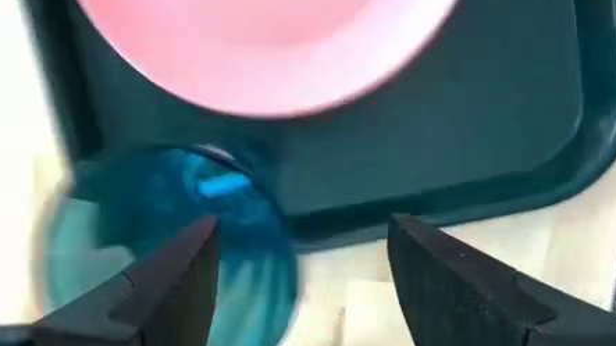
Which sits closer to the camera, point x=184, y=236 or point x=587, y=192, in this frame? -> Should be point x=184, y=236.
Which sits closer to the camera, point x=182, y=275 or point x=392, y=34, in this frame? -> Should be point x=182, y=275.
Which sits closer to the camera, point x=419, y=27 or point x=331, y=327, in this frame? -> Should be point x=419, y=27.
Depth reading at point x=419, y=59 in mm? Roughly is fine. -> About 305mm.
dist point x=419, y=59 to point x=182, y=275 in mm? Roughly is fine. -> 268mm
